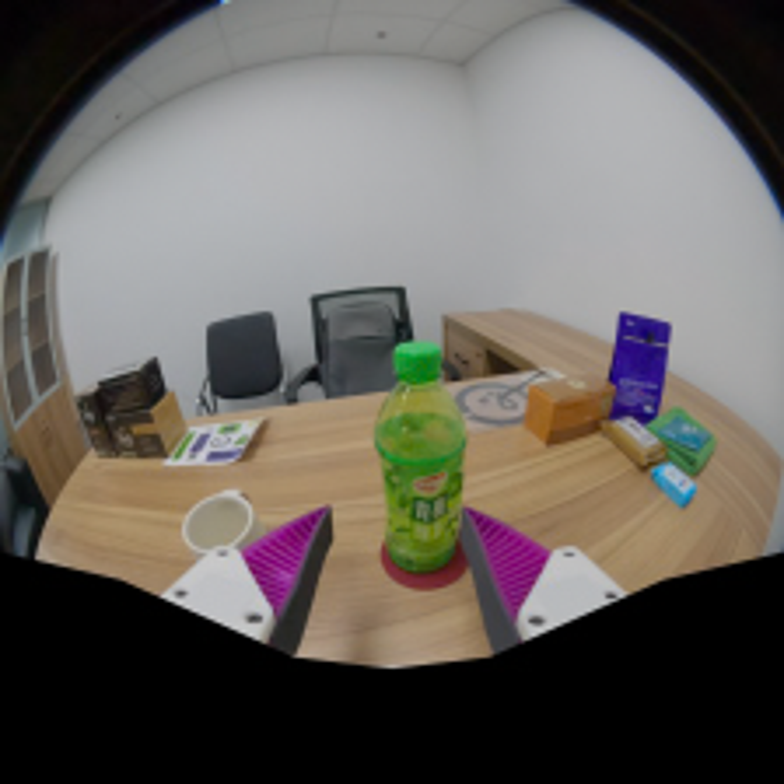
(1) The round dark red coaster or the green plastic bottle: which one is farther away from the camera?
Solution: the round dark red coaster
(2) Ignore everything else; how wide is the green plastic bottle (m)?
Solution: 0.053 m
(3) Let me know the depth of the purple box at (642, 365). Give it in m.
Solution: 0.400 m
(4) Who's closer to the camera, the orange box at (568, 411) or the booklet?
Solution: the orange box
